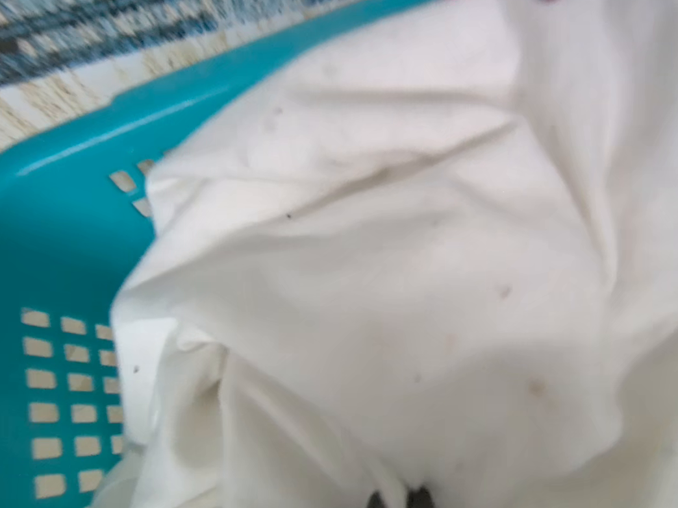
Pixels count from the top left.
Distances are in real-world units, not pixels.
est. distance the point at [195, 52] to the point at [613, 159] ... 6.5 in
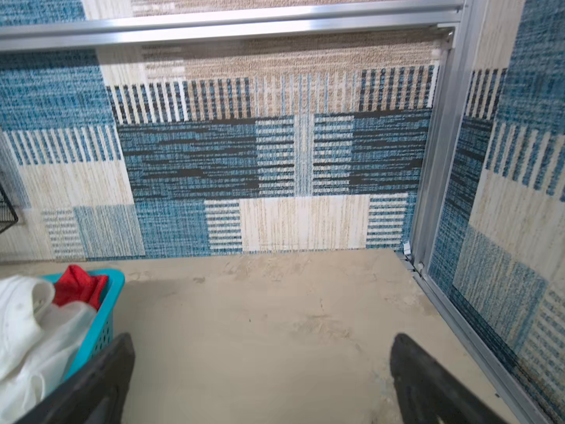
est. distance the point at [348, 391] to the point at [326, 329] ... 3.2 in
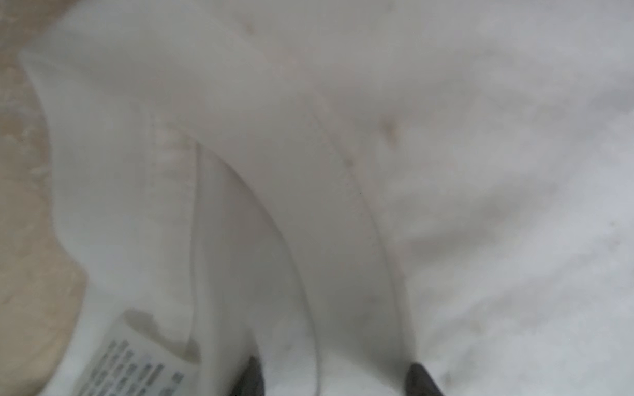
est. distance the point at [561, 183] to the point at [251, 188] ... 3.1 in
